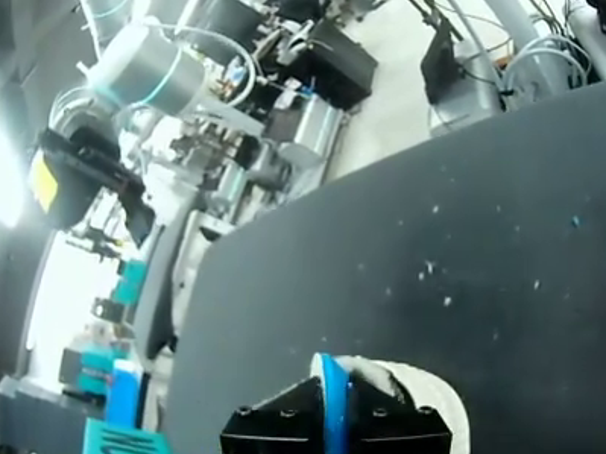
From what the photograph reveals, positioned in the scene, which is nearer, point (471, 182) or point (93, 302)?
point (471, 182)

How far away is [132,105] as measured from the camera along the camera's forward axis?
16.32 inches

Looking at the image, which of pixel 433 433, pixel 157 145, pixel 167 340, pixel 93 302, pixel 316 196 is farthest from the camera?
pixel 93 302

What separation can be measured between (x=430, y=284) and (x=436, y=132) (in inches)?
33.55

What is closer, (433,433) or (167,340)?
(433,433)

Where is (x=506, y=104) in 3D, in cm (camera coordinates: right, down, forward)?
(55.8, -37.4, 73.3)

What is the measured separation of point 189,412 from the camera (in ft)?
1.324

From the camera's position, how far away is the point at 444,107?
0.856 m

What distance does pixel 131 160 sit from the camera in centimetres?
193.5

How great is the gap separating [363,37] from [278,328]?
326.0 cm

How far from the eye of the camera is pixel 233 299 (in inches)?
15.89

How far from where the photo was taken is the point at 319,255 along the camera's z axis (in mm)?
271

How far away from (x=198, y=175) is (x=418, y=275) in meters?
4.088

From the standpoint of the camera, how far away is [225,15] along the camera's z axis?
183.3 centimetres

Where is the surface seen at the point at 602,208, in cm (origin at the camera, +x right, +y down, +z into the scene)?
(13.0, -1.4, 9.5)

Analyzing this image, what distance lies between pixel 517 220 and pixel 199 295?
532mm

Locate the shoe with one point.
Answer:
(415, 403)

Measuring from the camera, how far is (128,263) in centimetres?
258.1
